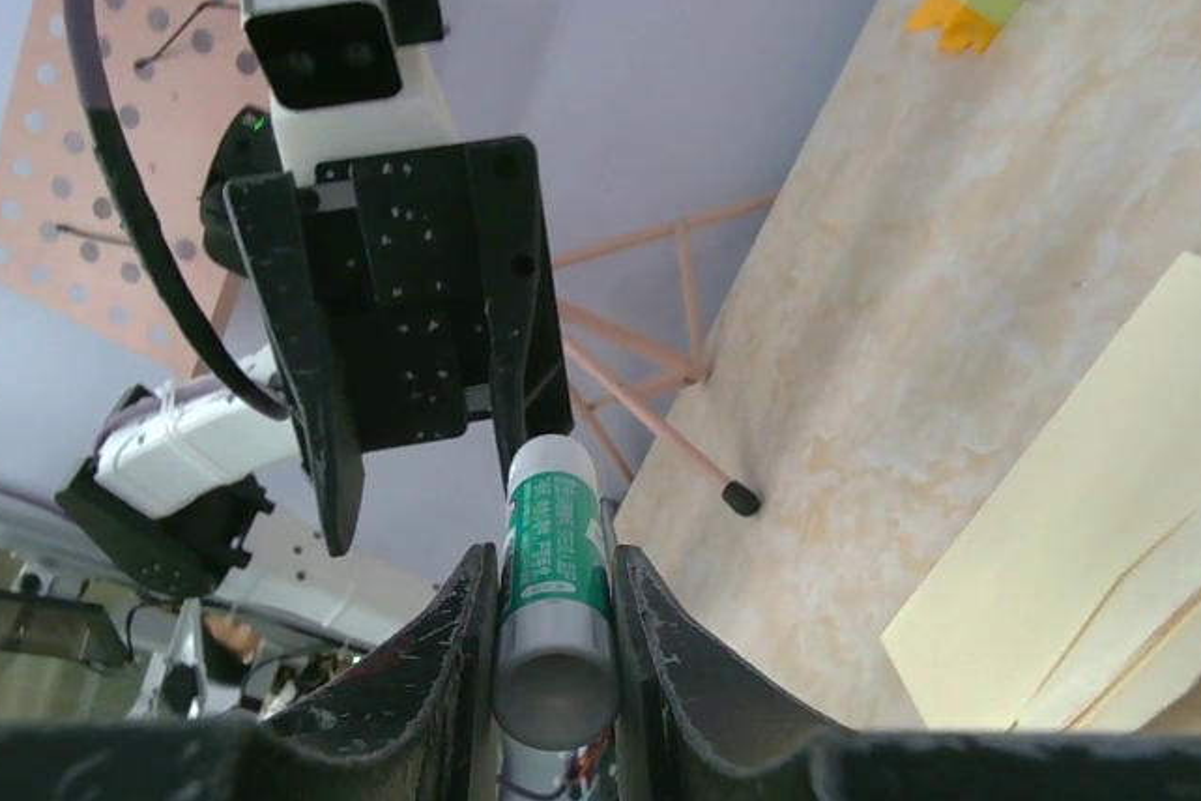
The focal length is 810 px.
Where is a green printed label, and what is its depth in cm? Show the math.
Location: (554, 545)
Edges: (506, 545), (603, 544)
Span in pixels = √((603 - 506)² + (545 - 544)²) = 97 px
Real span ≈ 1.8 cm
Depth = focal length × real span / span in pixels = 810 × 1.8 / 97 = 15.0 cm
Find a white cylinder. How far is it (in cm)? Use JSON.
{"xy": [554, 678], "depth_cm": 11.4}
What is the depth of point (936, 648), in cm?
37.7
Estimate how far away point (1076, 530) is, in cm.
32.7
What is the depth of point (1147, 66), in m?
0.382
